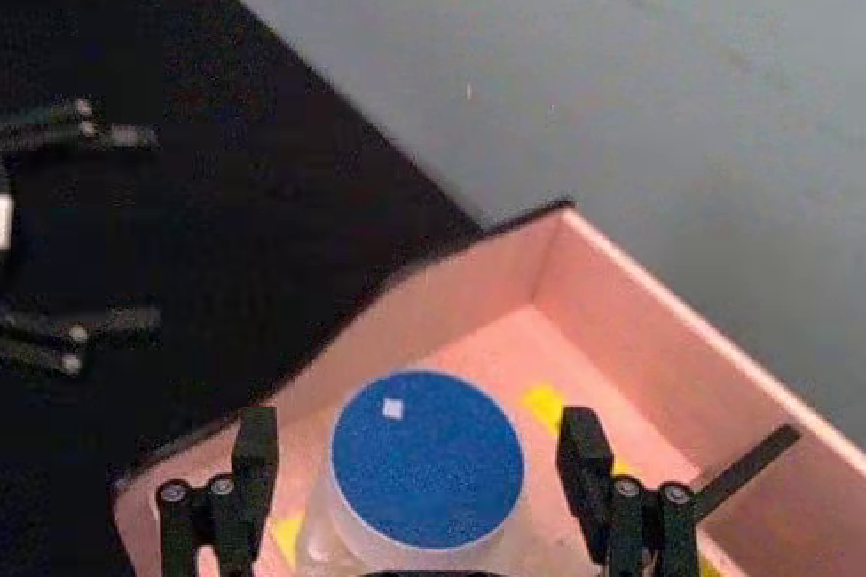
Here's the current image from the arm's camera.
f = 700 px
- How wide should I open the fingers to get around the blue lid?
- 51 mm
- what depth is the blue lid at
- 185 mm
